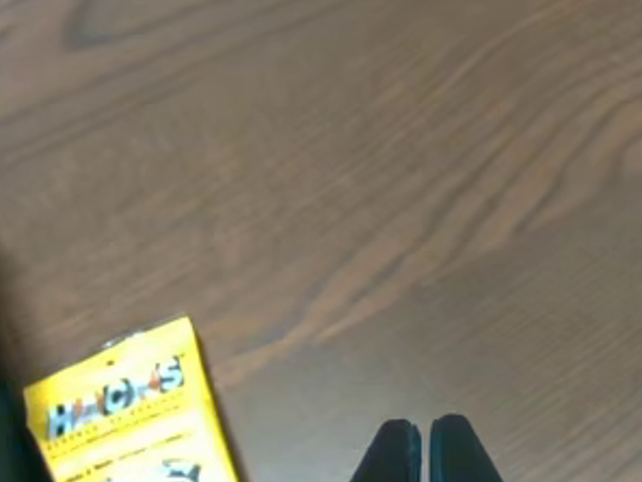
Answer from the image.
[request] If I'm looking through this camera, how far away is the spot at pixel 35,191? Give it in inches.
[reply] About 19.2 inches.
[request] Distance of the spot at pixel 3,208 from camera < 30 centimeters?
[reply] Nope
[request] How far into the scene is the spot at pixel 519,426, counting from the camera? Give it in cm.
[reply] Approximately 42.5 centimeters.
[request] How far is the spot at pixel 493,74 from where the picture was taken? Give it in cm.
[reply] I'd estimate 44.5 centimeters.
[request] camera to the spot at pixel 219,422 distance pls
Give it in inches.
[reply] I'd say 17.8 inches.
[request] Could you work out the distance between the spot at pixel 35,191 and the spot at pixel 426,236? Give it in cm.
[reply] Roughly 25.9 centimeters.
